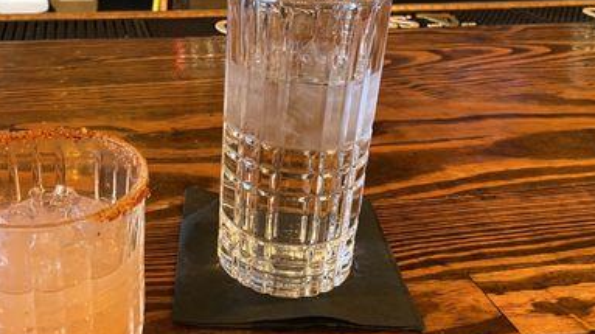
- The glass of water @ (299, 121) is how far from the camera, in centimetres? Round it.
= 56
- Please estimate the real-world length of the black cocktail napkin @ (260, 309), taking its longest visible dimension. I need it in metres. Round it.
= 0.12
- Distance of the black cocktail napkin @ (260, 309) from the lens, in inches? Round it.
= 22
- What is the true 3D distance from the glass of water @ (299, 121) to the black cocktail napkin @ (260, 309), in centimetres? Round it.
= 10
